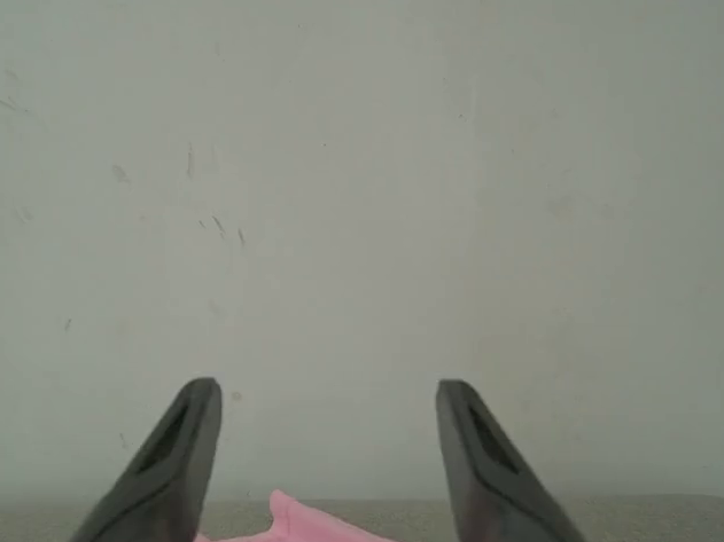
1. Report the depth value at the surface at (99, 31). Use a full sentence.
From the lens, the surface at (99, 31) is about 43.1 cm away.
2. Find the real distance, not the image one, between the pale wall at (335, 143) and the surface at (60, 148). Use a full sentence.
The straight-line distance between the pale wall at (335, 143) and the surface at (60, 148) is 22.2 cm.
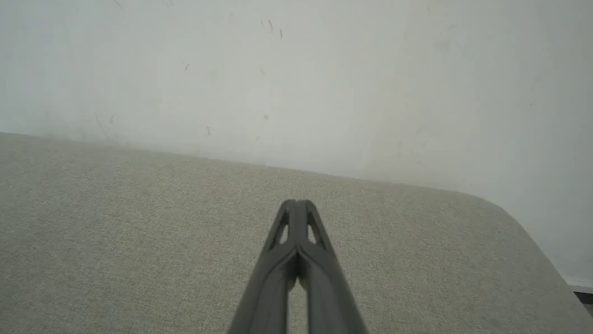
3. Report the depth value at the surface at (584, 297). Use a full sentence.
From the lens, the surface at (584, 297) is about 60.8 cm away.
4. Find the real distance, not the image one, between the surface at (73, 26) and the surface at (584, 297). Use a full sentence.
The straight-line distance between the surface at (73, 26) and the surface at (584, 297) is 122.2 cm.
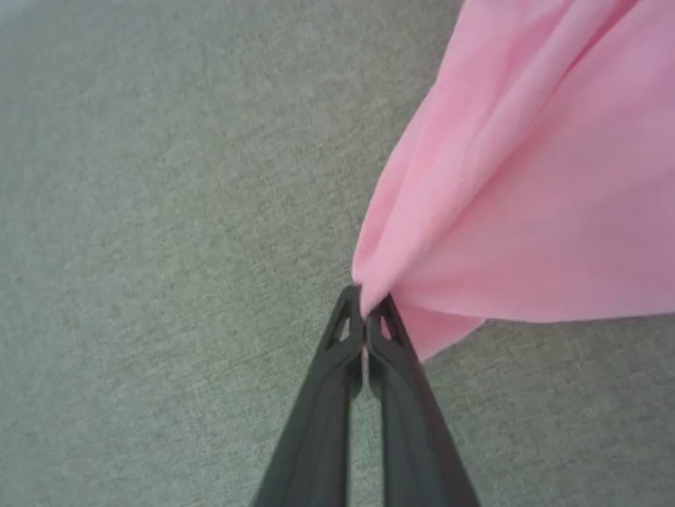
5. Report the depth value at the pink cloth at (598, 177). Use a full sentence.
From the lens, the pink cloth at (598, 177) is about 10.5 cm away.
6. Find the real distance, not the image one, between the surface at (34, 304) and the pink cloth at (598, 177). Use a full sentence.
The straight-line distance between the surface at (34, 304) and the pink cloth at (598, 177) is 25.6 cm.
